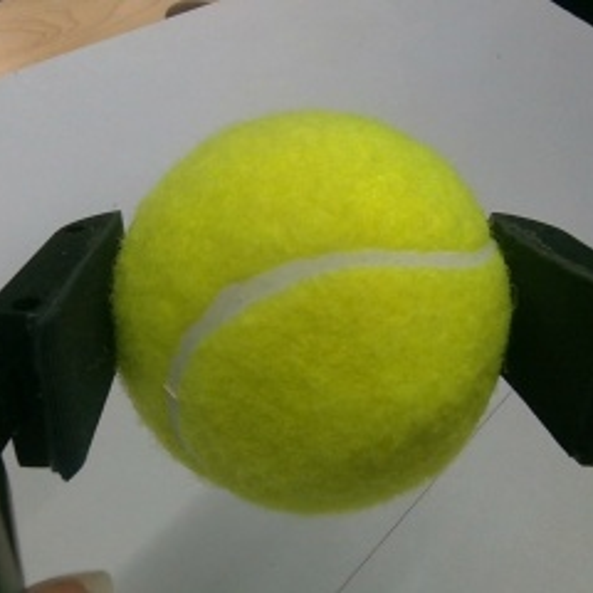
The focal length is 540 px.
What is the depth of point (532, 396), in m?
0.096
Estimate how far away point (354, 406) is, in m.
0.080
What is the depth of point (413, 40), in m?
0.377
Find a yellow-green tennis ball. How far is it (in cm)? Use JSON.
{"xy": [310, 292], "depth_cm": 7.7}
